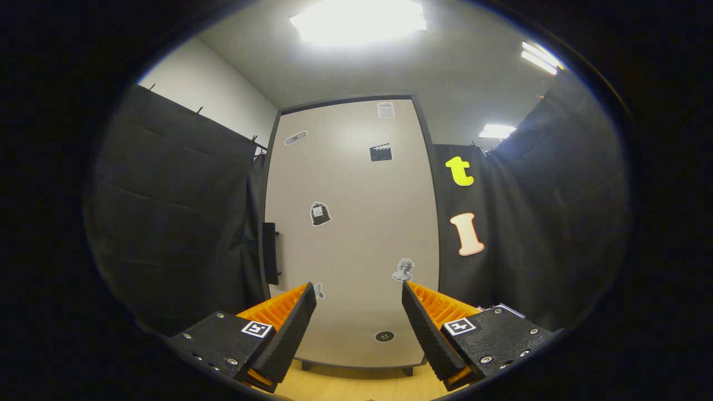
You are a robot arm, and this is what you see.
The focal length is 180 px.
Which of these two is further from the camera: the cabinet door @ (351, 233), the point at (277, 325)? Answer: That's the cabinet door @ (351, 233).
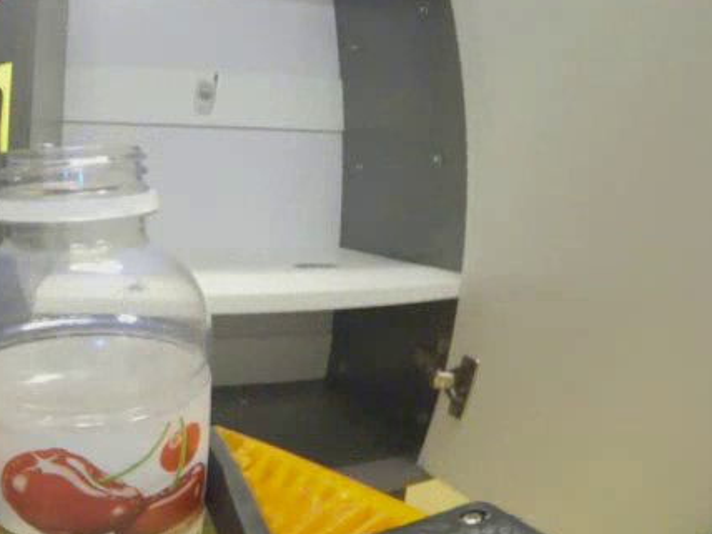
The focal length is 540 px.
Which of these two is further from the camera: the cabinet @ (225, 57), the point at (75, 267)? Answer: That's the cabinet @ (225, 57).
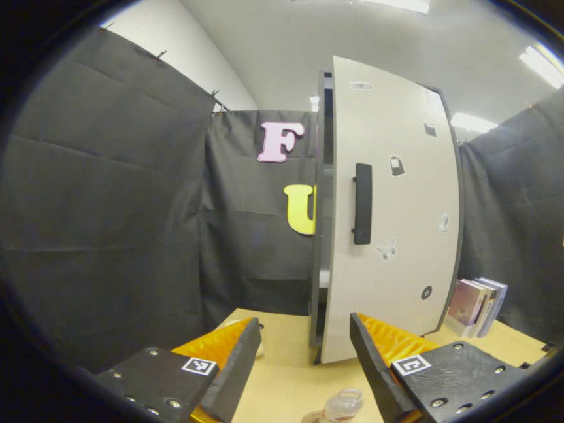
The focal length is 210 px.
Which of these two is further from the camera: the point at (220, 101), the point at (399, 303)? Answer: That's the point at (220, 101).
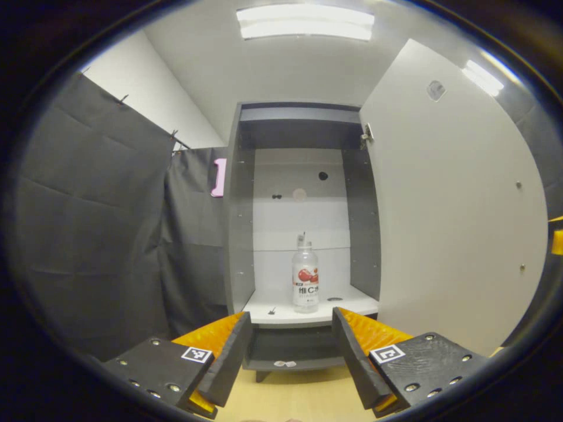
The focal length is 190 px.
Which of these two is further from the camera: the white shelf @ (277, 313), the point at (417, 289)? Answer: That's the white shelf @ (277, 313).
